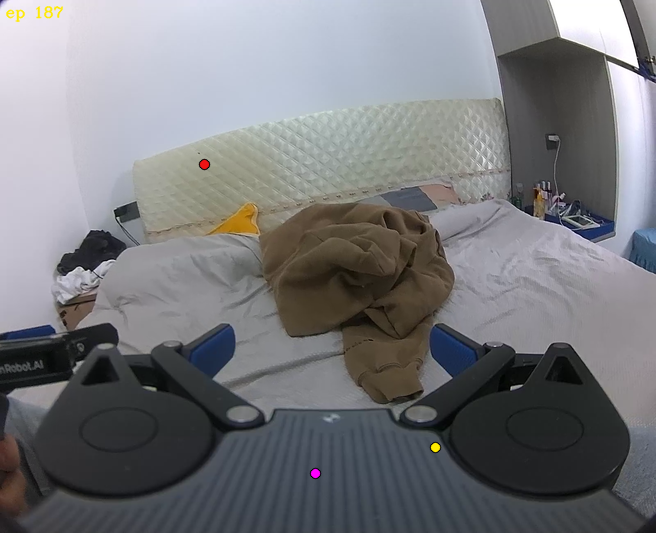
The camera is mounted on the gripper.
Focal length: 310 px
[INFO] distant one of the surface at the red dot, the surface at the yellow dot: surface at the red dot
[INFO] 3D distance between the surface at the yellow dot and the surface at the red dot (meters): 1.26
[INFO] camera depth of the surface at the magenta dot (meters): 0.04
